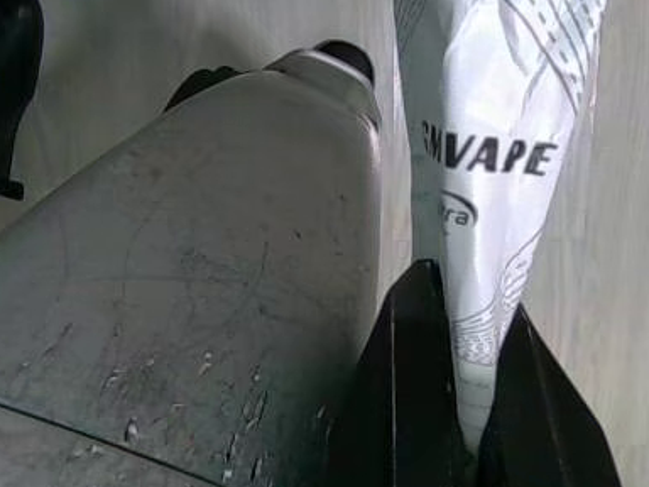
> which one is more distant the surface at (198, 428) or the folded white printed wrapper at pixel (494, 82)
surface at (198, 428)
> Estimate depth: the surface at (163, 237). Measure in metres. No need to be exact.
0.11
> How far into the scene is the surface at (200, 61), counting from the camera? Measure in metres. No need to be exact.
0.60
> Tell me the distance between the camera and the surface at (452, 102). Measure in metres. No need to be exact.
0.06
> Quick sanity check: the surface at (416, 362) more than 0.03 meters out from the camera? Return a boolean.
true
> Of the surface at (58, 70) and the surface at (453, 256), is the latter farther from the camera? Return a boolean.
false
